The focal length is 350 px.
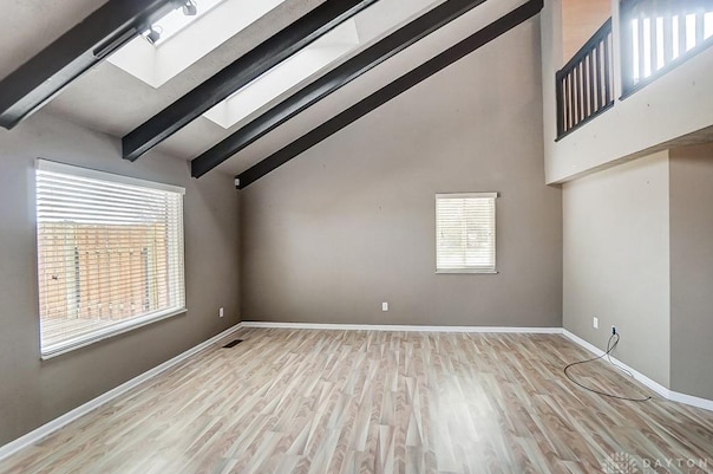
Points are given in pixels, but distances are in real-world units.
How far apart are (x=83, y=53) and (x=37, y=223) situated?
4.29 ft

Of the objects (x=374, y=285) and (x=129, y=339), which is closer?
(x=129, y=339)

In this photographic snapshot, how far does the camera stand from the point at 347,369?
3.82 meters

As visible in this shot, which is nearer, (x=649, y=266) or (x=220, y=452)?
(x=220, y=452)

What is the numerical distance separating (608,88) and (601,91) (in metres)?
0.16

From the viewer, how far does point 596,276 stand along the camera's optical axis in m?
4.10

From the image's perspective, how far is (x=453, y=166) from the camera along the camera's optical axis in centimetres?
514

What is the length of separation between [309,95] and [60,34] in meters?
2.16

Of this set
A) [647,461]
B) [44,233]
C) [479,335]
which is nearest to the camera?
[647,461]

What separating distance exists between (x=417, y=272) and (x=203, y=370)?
304cm

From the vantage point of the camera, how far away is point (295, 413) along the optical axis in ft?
9.50

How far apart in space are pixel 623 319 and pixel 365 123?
3.98m

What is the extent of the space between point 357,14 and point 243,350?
3.92 metres

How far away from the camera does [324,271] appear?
5424 mm

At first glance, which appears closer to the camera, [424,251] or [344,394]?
[344,394]

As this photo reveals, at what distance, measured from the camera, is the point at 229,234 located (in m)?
5.28

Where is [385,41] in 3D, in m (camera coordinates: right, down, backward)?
(0.29, -2.00, -3.60)

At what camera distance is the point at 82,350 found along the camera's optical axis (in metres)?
2.90

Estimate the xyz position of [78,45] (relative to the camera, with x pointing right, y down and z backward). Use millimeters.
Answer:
(-1633, -1123, -2059)

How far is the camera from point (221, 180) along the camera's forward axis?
5088mm

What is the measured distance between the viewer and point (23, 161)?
2461 millimetres

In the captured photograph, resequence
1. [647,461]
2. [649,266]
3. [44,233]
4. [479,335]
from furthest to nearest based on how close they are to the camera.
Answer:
[479,335] > [649,266] > [44,233] > [647,461]

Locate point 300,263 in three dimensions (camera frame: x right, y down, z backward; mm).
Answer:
(-869, 400, -5479)
